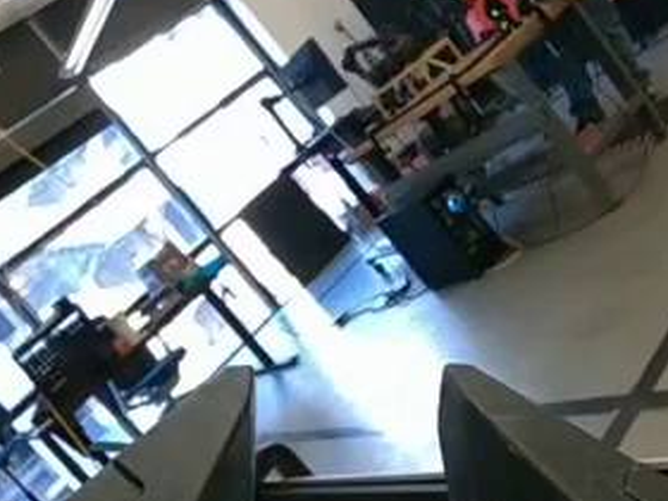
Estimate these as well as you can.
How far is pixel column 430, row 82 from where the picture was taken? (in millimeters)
3608 mm
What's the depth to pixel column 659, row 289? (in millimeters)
2310 mm
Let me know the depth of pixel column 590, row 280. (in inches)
105.8 in
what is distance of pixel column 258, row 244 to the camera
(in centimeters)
462.4 cm
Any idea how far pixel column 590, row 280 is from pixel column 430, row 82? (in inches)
52.8 in
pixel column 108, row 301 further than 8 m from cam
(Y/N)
N
